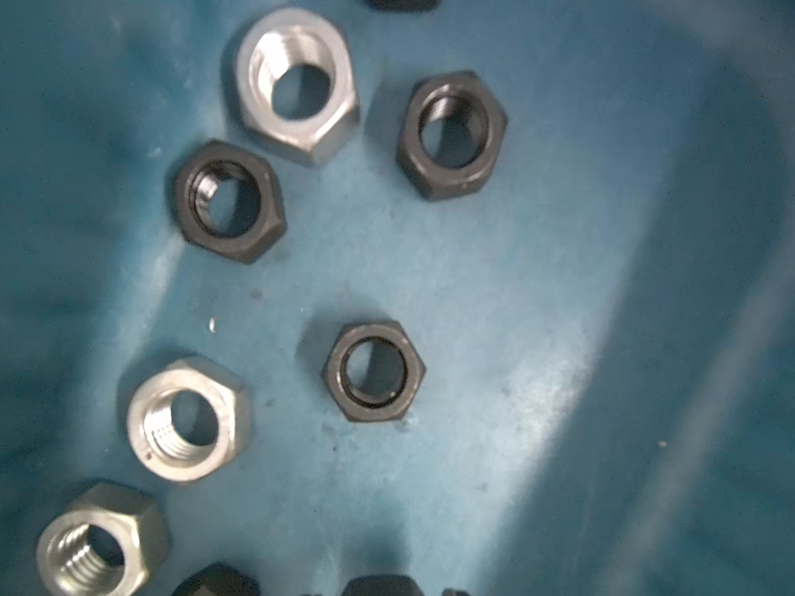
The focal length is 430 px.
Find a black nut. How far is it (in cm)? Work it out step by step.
Position in the image: (217, 163)
Endpoints: (175, 178), (286, 225)
Size in the image = sqrt((286 - 175)**2 + (225 - 178)**2) = 121 px
Real size ~ 2.5 cm
Distance = focal length * real size / size in the image = 430 * 2.5 / 121 = 8.9 cm
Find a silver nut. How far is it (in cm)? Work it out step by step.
Position in the image: (92, 584)
Endpoints: (51, 594), (154, 502)
Size in the image = sqrt((154 - 51)**2 + (594 - 502)**2) = 138 px
Real size ~ 3.1 cm
Distance = focal length * real size / size in the image = 430 * 3.1 / 138 = 9.7 cm
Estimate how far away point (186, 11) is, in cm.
8.9
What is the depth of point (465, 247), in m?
0.10
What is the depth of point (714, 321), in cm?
10.5
